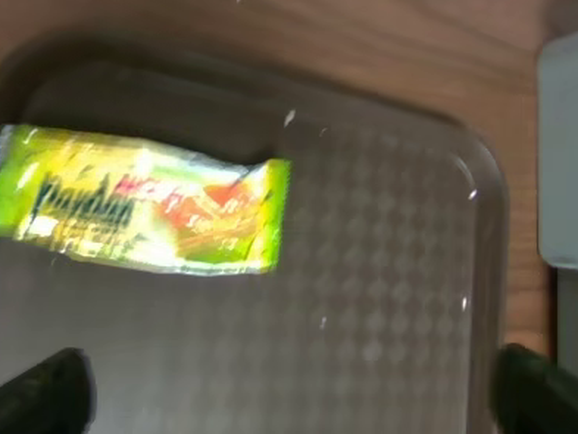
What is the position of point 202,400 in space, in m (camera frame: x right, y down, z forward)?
(-0.043, 0.092, 0.240)

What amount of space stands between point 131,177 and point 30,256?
5.6cm

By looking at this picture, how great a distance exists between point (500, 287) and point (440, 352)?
2.66 inches

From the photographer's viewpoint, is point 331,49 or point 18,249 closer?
point 18,249

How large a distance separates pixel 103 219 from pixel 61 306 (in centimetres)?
4.3

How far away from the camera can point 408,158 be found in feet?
0.99

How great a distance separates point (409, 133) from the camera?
0.30 metres

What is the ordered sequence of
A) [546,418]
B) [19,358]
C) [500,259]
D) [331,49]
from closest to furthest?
[546,418], [19,358], [331,49], [500,259]

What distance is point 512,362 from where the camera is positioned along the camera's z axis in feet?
0.28

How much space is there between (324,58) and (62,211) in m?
0.17

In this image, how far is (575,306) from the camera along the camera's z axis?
0.33 m

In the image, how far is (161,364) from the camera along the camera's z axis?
0.23 meters

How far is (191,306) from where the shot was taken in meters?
0.24

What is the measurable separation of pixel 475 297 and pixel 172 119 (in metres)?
0.22

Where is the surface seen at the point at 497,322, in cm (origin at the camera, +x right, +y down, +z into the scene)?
(14.2, 7.2, 32.7)

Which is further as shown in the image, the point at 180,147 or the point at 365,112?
the point at 365,112

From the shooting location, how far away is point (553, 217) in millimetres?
340

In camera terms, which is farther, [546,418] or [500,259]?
[500,259]

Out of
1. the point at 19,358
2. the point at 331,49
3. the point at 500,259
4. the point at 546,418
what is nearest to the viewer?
the point at 546,418

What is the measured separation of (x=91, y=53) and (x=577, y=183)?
0.32 m

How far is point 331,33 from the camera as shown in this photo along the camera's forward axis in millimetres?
286

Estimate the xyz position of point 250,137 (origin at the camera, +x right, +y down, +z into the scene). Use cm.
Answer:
(-2.1, -4.3, 25.9)

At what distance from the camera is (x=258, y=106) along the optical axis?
0.857ft
